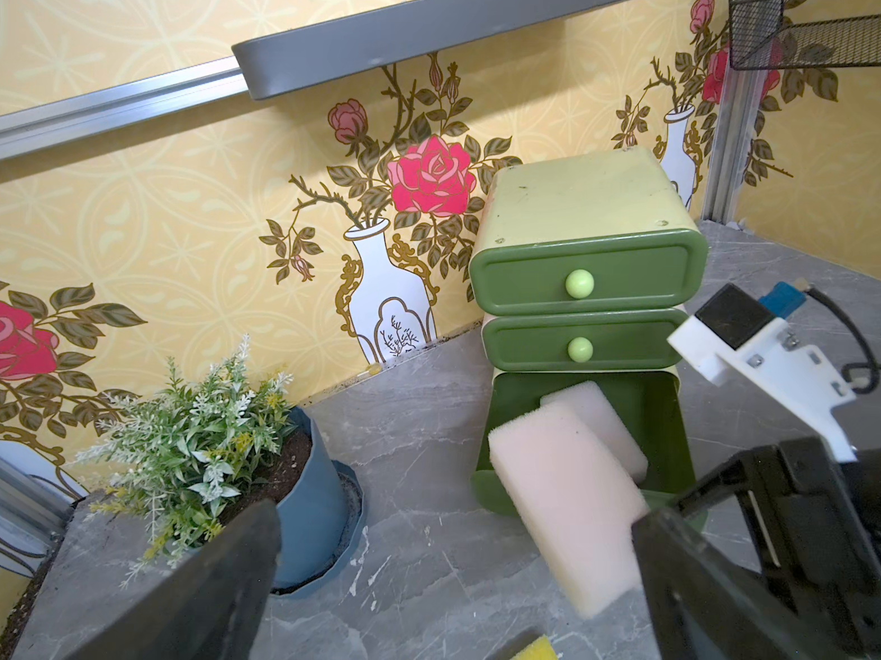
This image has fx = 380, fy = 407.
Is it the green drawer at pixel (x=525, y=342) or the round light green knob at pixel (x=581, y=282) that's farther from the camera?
green drawer

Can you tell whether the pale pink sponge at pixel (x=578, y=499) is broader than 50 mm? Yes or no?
Yes

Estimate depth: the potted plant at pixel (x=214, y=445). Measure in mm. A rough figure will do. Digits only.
293

